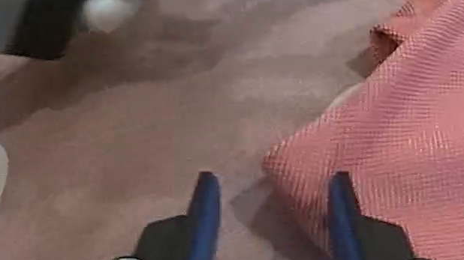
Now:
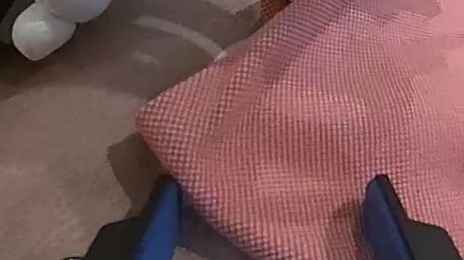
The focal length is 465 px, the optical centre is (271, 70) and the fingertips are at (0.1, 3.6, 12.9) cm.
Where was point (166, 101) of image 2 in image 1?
[292, 145]
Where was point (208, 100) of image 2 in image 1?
[325, 142]
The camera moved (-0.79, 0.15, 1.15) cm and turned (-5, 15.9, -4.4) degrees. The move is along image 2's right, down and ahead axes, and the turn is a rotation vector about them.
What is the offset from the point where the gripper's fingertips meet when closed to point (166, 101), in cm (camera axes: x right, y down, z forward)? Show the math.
Same point in image 1: (292, 145)
Lens distortion: too large to triangulate
Estimated depth ≈ 12.4 cm
Right of the camera = (x - centre x) · depth / focal length = (166 - 271) · 12.4 / 465 = -2.8 cm
Down from the camera = (y - centre y) · depth / focal length = (101 - 70) · 12.4 / 465 = 0.8 cm
From the fingertips = (right, down, depth) - fingertips = (-2.8, 0.8, 12.4) - (0.1, 3.6, 12.9) = (-2.9, -2.8, -0.5) cm
Between the fingers? no
